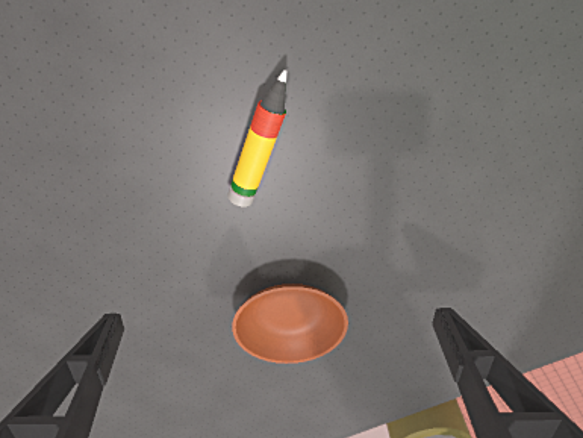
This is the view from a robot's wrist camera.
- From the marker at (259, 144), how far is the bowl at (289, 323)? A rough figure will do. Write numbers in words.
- one hundred ninety-four millimetres
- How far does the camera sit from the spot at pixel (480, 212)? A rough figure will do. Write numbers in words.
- three hundred sixty millimetres
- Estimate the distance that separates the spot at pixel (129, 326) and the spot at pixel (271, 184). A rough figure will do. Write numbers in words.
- two hundred three millimetres
